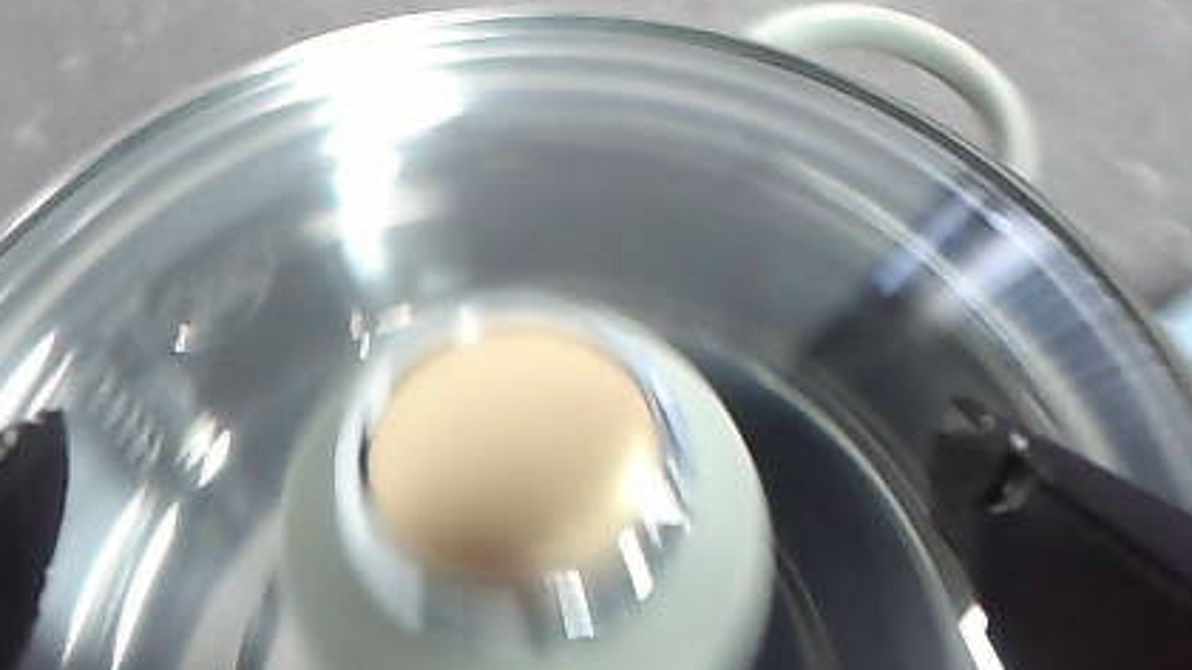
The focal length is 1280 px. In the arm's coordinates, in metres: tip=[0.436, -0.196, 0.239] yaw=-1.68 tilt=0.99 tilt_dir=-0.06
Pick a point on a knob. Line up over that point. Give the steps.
Knob: pixel (520, 529)
Going straight down, the gripper lands at: (526, 561)
Error right in the picture ≈ 0.000 m
Error up in the picture ≈ 0.004 m
Picture right, in the arm's axes = (cos(yaw), sin(yaw)) = (cos(-1.68), sin(-1.68)) = (-0.109, -0.994)
Picture up, in the arm's axes = (-sin(yaw), cos(yaw)) = (0.994, -0.109)
Move = error right · picture right + error up · picture up = 0.000 · (-0.109, -0.994) + 0.004 · (0.994, -0.109) = (0.004, 0.000) m
Target = tip + move = (0.436, -0.196) + (0.004, 0.000) = (0.440, -0.196) m
Length of the move = √(0.004² + 0.000²) = 0.004 m
Lined up before the move (within 0.02 m)? 0.004 < 0.02, so yes
